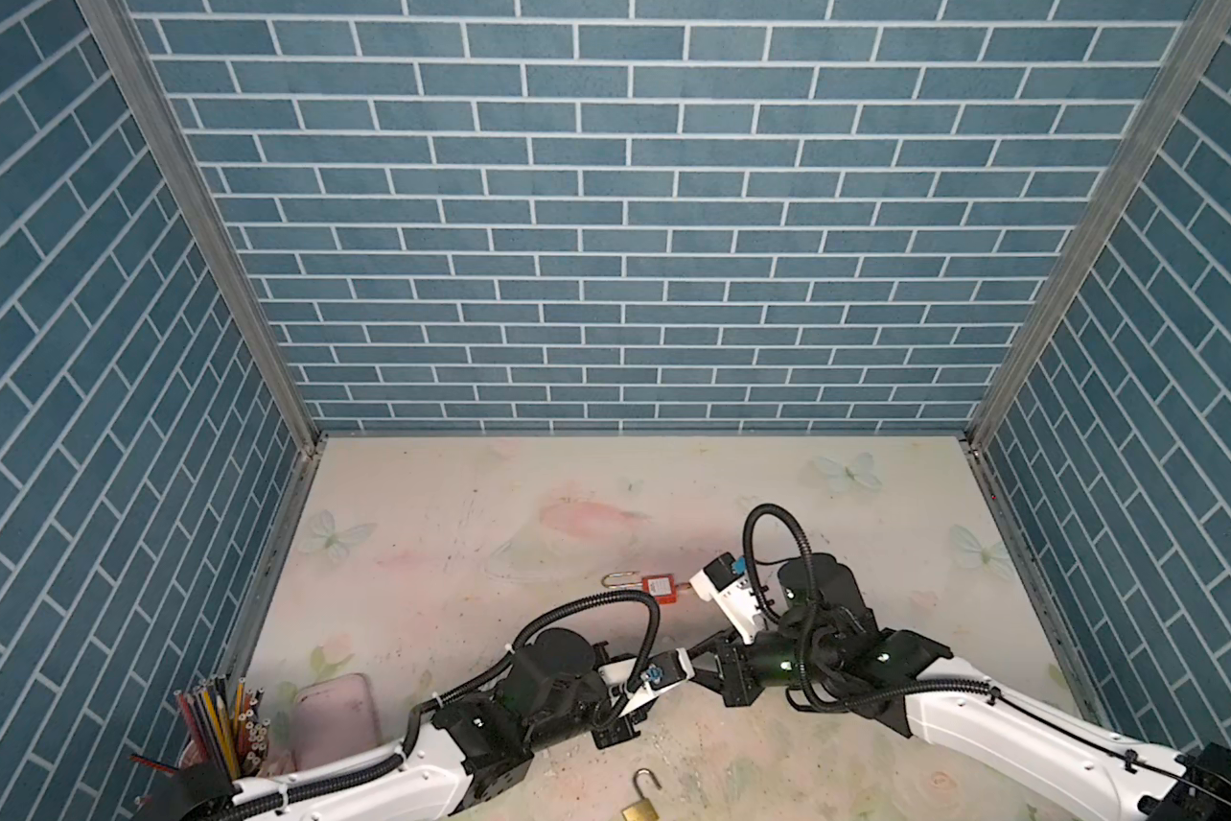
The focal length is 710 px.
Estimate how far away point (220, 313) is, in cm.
102.1
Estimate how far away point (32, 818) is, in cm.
67.4
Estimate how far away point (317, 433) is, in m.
1.269
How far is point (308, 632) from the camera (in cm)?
99.7
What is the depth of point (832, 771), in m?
0.870
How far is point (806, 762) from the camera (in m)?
0.884
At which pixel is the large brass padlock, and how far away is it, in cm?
(641, 816), 84.2 cm
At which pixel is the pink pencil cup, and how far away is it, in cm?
(222, 711), 76.5 cm
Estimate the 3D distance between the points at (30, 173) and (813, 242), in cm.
89.8
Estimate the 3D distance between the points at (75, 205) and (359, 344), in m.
0.421
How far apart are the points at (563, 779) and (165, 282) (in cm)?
79.3
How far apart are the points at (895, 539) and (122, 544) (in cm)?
104.1
